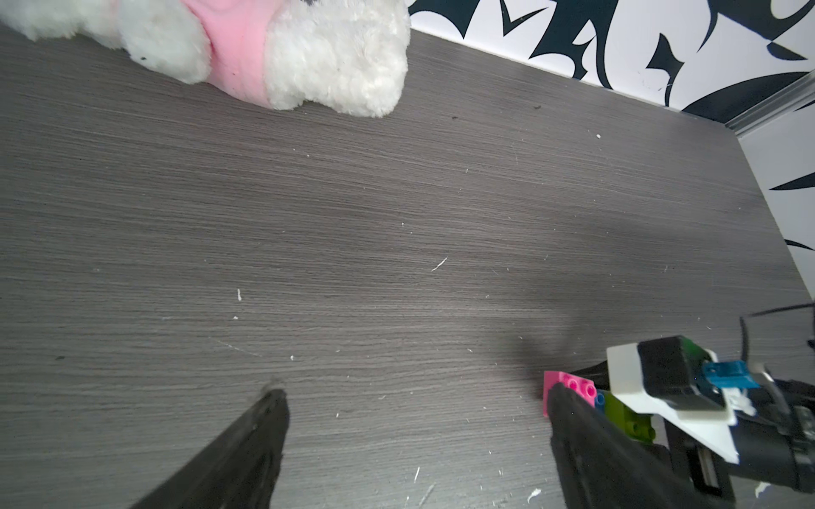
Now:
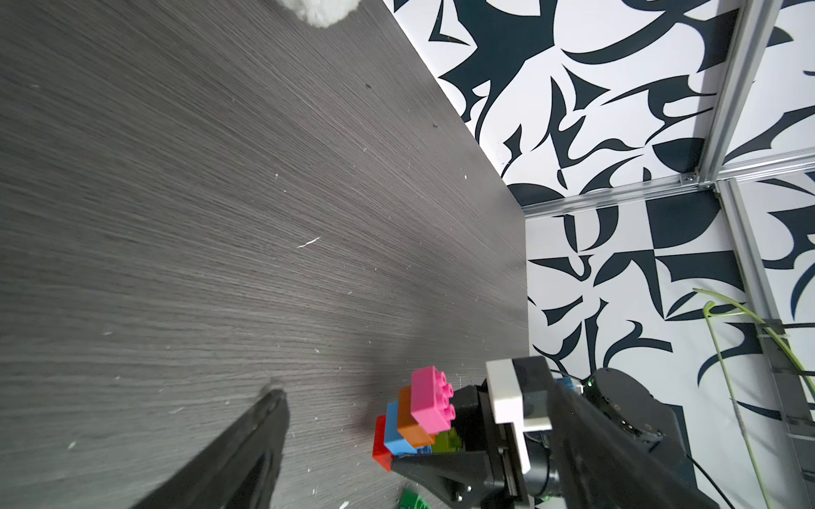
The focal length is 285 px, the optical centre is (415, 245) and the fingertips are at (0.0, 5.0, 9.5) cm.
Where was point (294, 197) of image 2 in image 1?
[419, 234]
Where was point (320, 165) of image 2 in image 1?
[432, 202]
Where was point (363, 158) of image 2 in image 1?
[467, 177]
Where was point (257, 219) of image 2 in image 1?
[398, 260]
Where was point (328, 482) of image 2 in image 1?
[512, 466]
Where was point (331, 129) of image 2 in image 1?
[433, 170]
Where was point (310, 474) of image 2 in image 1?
[492, 456]
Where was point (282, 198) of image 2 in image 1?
[411, 238]
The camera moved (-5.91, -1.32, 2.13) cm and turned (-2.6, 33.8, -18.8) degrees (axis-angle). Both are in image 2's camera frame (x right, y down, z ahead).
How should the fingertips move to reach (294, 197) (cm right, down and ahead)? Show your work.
Same point in image 1: (419, 234)
Lens distortion: small
With the camera's turn undone = (419, 234) rotated by (2.6, -33.8, 18.8) degrees = (240, 188)
Disparity in x = 240 - 294 = -54 px
Pixels from centre = 240 - 415 = -175 px
Depth = (focal length * move right - pixels from centre * move ahead) / disparity = (285 * (-5.91) - (-175) * 2.13) / (-54) = (-1684.35 - (-372.75)) / (-54) = -1311.6 / (-54) = 24.3 cm
Right of the camera: about -10.3 cm
Down from the camera: about -3.8 cm
From the fingertips = (right, down, depth) - fingertips = (-10.3, -3.8, 24.3) - (0.0, 5.0, 9.5) = (-10.3, -8.8, 14.8) cm
Between the fingers? no
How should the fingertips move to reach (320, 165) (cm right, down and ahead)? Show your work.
Same point in image 1: (432, 202)
Lens distortion: small
With the camera's turn undone = (432, 202) rotated by (2.6, -33.8, 18.8) degrees = (270, 160)
Disparity in x = 270 - 320 = -50 px
Pixels from centre = 270 - 415 = -145 px
Depth = (focal length * move right - pixels from centre * move ahead) / disparity = (285 * (-5.91) - (-145) * 2.13) / (-50) = (-1684.35 - (-308.85)) / (-50) = -1375.5 / (-50) = 27.5 cm
Right of the camera: about -9.1 cm
Down from the camera: about -7.2 cm
From the fingertips = (right, down, depth) - fingertips = (-9.1, -7.2, 27.5) - (0.0, 5.0, 9.5) = (-9.1, -12.2, 18.0) cm
Between the fingers? no
